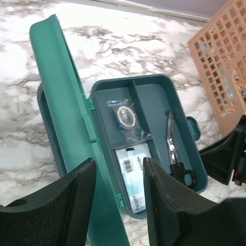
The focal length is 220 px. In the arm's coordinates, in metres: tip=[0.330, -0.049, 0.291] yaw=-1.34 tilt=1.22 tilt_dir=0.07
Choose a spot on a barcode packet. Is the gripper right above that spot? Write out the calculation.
Barcode packet: pixel (133, 177)
Spot straight below the gripper: (64, 190)
Gap right in the image ≈ 0.087 m
Gap up in the image ≈ 0.013 m
Image right, in the arm's axes = (cos(yaw), sin(yaw)) = (cos(-1.34), sin(-1.34)) = (0.229, -0.973)
Image up, in the arm's axes = (-sin(yaw), cos(yaw)) = (0.973, 0.229)
Move = gap right × image right + gap up × image up = 0.087 × (0.229, -0.973) + 0.013 × (0.973, 0.229) = (0.033, -0.082) m
Target = tip + move = (0.330, -0.049) + (0.033, -0.082) = (0.363, -0.131) m
Length of the move = √(0.033² + (-0.082)²) = 0.088 m
Lined up (within 0.02 m)? 0.088 ≥ 0.02, so no
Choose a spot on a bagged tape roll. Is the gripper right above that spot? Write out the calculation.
Bagged tape roll: pixel (126, 115)
Spot straight below the gripper: (64, 190)
Gap right in the image ≈ 0.074 m
Gap up in the image ≈ 0.110 m
Image right, in the arm's axes = (cos(yaw), sin(yaw)) = (cos(-1.34), sin(-1.34)) = (0.229, -0.973)
Image up, in the arm's axes = (-sin(yaw), cos(yaw)) = (0.973, 0.229)
Move = gap right × image right + gap up × image up = 0.074 × (0.229, -0.973) + 0.110 × (0.973, 0.229) = (0.124, -0.047) m
Target = tip + move = (0.330, -0.049) + (0.124, -0.047) = (0.454, -0.096) m
Length of the move = √(0.124² + (-0.047)²) = 0.133 m
Lined up (within 0.02 m)? 0.133 ≥ 0.02, so no
